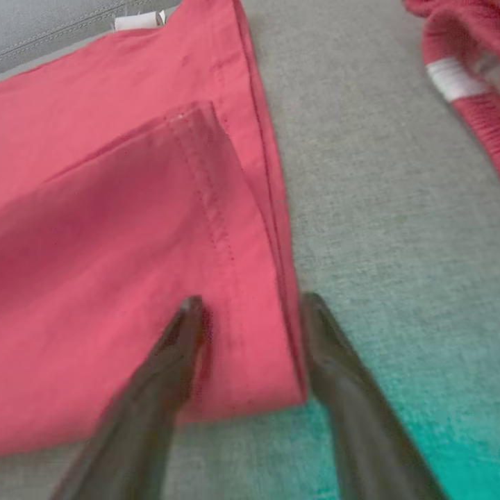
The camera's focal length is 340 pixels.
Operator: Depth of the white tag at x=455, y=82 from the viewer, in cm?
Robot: 11.9 centimeters
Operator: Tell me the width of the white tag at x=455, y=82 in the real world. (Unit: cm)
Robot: 1.1 centimeters
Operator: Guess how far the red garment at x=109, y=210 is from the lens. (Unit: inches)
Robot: 4.3 inches
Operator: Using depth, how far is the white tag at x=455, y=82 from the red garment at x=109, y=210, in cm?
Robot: 12.8 centimeters
